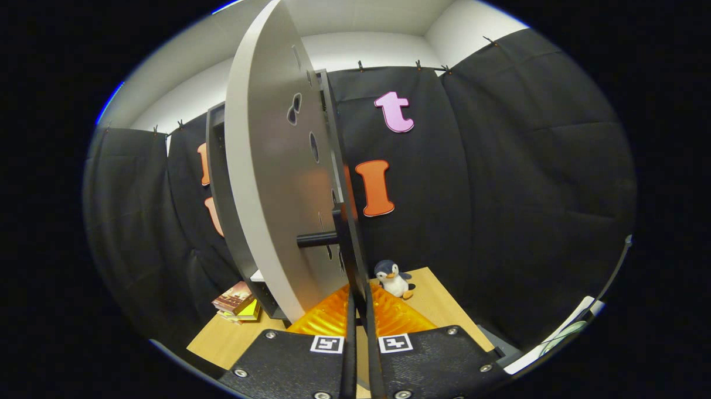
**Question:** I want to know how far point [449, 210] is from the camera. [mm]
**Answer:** 1014 mm.

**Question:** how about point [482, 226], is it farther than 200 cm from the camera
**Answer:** No.

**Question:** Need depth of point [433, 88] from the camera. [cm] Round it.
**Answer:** 93 cm.

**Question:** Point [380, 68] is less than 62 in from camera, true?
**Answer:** Yes.

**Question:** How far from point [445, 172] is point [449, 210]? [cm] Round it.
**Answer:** 25 cm.

